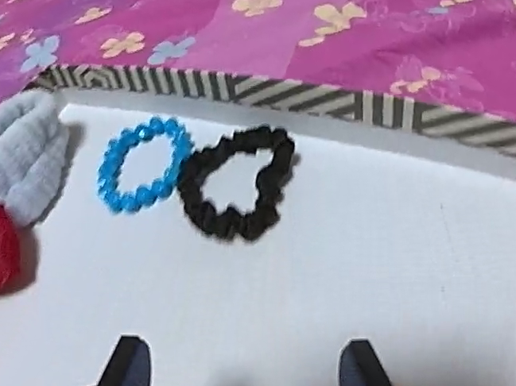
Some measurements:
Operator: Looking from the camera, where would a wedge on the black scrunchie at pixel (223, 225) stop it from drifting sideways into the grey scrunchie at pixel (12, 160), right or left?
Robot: left
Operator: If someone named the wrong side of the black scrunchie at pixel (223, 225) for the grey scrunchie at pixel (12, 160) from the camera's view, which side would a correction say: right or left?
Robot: left
